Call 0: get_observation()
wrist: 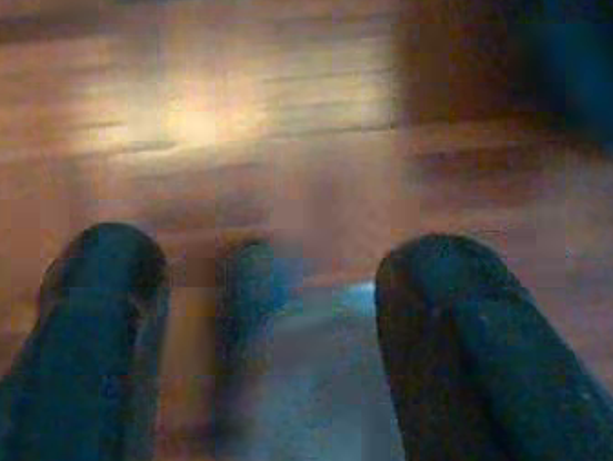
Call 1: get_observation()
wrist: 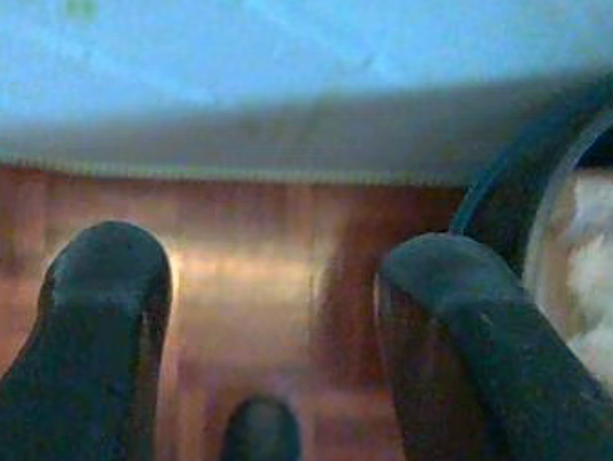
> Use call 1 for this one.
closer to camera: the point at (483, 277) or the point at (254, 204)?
the point at (483, 277)
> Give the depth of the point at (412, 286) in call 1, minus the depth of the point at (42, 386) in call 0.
3.1 centimetres
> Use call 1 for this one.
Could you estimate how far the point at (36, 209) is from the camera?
about 62.4 centimetres
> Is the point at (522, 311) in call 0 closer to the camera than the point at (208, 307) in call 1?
yes
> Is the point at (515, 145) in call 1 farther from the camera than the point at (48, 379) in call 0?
yes
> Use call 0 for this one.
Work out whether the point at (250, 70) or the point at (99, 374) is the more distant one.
the point at (250, 70)
